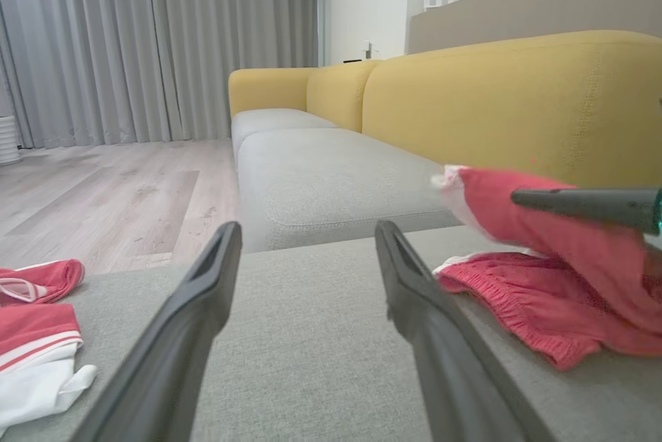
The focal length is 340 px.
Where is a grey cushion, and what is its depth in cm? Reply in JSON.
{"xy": [326, 179], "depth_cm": 78.7}
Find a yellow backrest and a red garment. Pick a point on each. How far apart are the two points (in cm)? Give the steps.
Yellow backrest: pixel (538, 104), depth ≈ 71.9 cm
Red garment: pixel (606, 293), depth ≈ 23.3 cm
Offset in the image plane ≈ 39.7 cm
Depth offset = 71.9 − 23.3 = 48.6 cm
Distance = √(offset in the image plane² + depth offset²) = √(39.7² + 48.6²) = 62.8 cm
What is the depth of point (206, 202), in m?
1.728
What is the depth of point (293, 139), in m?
1.323
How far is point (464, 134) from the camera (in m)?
0.954
